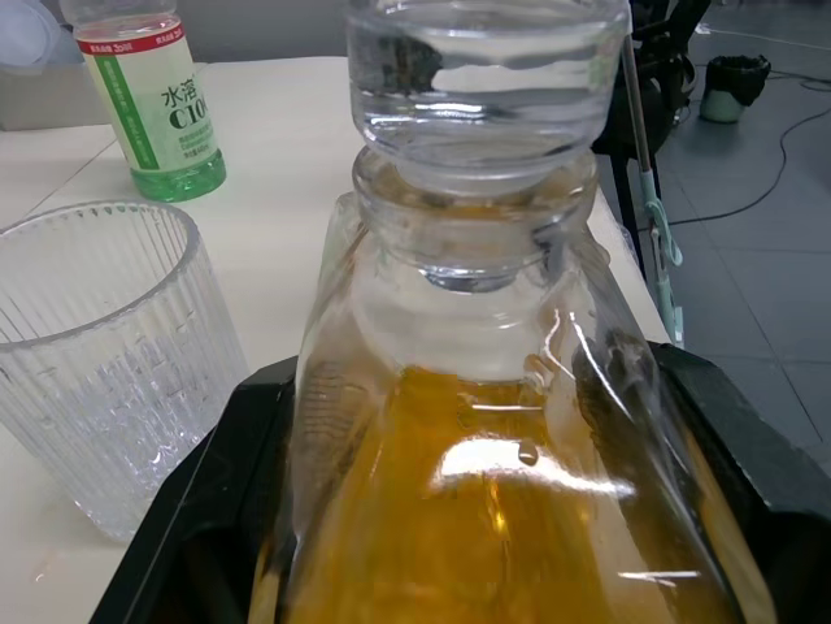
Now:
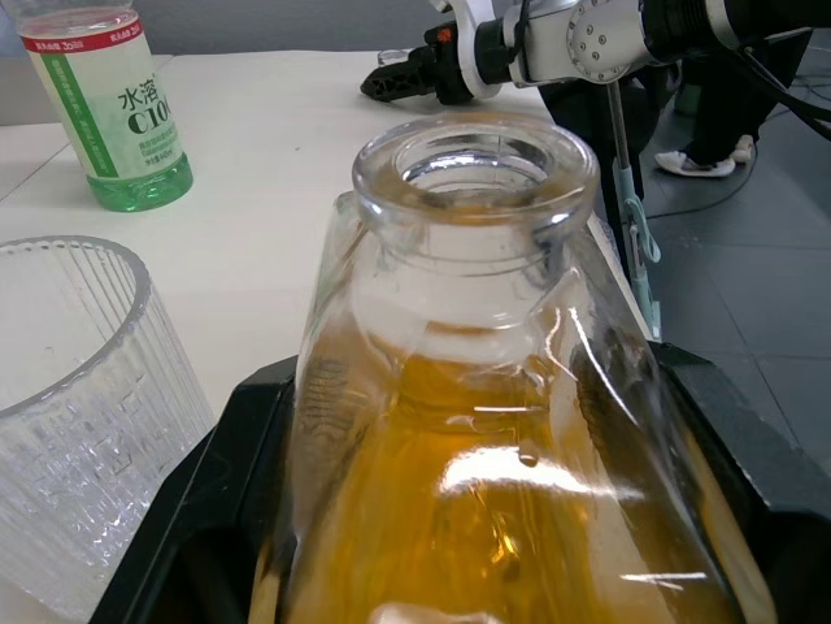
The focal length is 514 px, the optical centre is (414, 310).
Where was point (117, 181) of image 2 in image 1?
[158, 173]
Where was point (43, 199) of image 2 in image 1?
[90, 191]
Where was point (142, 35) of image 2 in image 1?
[183, 39]
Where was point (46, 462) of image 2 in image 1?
[112, 377]
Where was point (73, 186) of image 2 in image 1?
[117, 179]
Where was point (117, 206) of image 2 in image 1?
[157, 196]
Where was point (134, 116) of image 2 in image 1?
[175, 112]
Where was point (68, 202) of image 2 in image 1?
[112, 193]
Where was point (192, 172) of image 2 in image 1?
[226, 167]
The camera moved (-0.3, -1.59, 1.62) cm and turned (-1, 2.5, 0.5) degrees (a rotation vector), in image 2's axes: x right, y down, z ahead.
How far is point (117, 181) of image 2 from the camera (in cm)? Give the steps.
In image 1: (158, 173)
Lens distortion: small
Corrected for the turn = (158, 173) rotated by (1, -2.5, -0.5) degrees = (127, 162)
Disparity in y = 162 − 181 = -19 px
Pixels from centre = 162 − 310 = -148 px
Depth = (focal length × move down − pixels from centre × move ahead) ÷ disparity = (514 × (-1.59) − (-148) × 1.62) ÷ (-19) = (-817.26 − (-239.76)) ÷ (-19) = -577.5 ÷ (-19) = 30.4 cm
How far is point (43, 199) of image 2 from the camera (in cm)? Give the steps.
In image 1: (90, 191)
Lens distortion: small
Corrected for the turn = (90, 191) rotated by (1, -2.5, -0.5) degrees = (55, 181)
Disparity in y = 181 − 199 = -18 px
Pixels from centre = 181 − 310 = -129 px
Depth = (focal length × move down − pixels from centre × move ahead) ÷ disparity = (514 × (-1.59) − (-129) × 1.62) ÷ (-18) = (-817.26 − (-208.98)) ÷ (-18) = -608.28 ÷ (-18) = 33.8 cm
